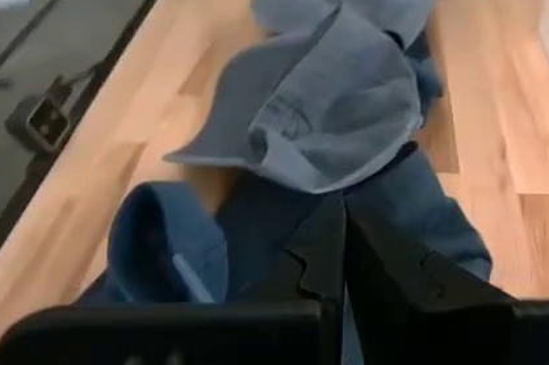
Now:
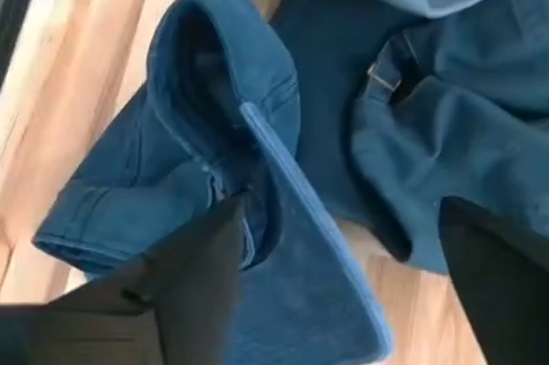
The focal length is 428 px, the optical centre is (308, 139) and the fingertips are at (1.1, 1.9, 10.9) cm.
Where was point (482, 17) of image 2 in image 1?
[365, 199]
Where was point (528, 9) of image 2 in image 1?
[395, 190]
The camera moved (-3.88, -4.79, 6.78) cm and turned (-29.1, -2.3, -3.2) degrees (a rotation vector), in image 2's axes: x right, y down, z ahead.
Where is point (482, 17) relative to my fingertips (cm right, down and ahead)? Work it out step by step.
Same point in image 1: (365, 199)
Lens distortion: small
With the camera's turn undone = (365, 199) rotated by (29.1, 2.3, 3.2) degrees = (390, -23)
Parallax in x = 390 - 482 = -92 px
Pixels from centre = 390 - 308 = 82 px
Depth = (focal length · move right - pixels from centre · move ahead) / parallax = (428 · (-3.88) - 82 · 6.78) / (-92) = (-1660.64 - 555.96) / (-92) = -2216.6 / (-92) = 24.1 cm
Right of the camera = (x - centre x) · depth / focal length = (482 - 308) · 24.1 / 428 = 9.8 cm
Down from the camera = (y - centre y) · depth / focal length = (17 - 139) · 24.1 / 428 = -6.9 cm
From the fingertips = (right, down, depth) - fingertips = (9.8, -6.9, 24.1) - (1.1, 1.9, 10.9) = (8.7, -8.8, 13.2) cm
If I closed now, would that point be between the fingertips? no
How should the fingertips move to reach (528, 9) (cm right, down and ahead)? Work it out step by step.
Same point in image 1: (395, 190)
Lens distortion: small
With the camera's turn undone = (395, 190) rotated by (29.1, 2.3, 3.2) degrees = (423, -31)
Parallax in x = 423 - 528 = -105 px
Pixels from centre = 423 - 308 = 115 px
Depth = (focal length · move right - pixels from centre · move ahead) / parallax = (428 · (-3.88) - 115 · 6.78) / (-105) = (-1660.64 - 779.7) / (-105) = -2440.34 / (-105) = 23.2 cm
Right of the camera ≈ 12.1 cm
Down from the camera ≈ -7.1 cm
From the fingertips = (right, down, depth) - fingertips = (12.1, -7.1, 23.2) - (1.1, 1.9, 10.9) = (11.0, -9.0, 12.3) cm
If I closed now, would that point be between the fingertips? no
